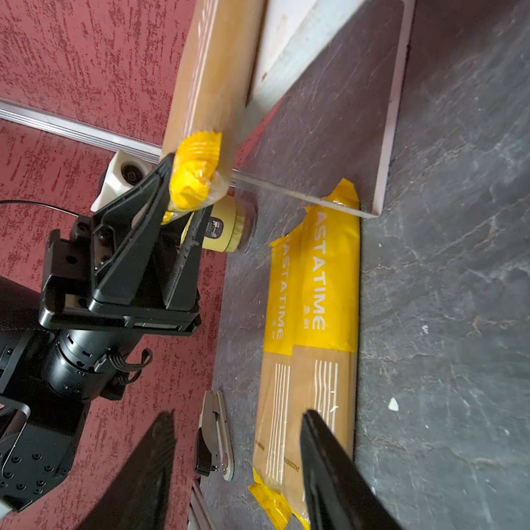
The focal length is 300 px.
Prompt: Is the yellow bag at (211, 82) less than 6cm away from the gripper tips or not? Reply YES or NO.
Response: NO

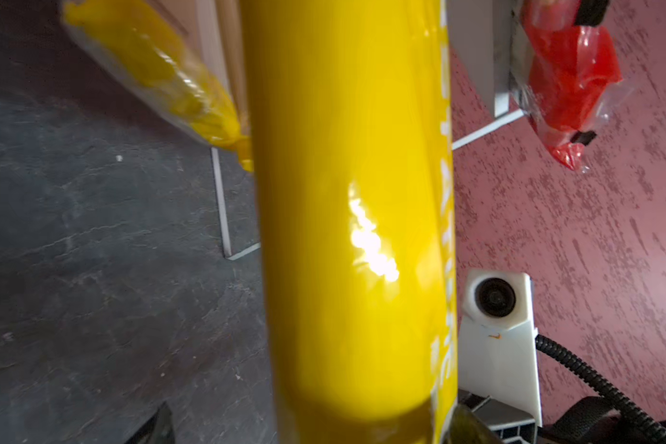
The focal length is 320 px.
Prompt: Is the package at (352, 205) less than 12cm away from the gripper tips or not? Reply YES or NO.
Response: YES

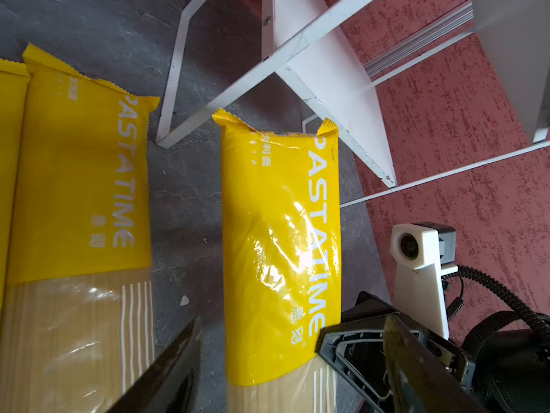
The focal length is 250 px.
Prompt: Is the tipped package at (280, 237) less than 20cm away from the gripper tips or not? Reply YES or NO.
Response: YES

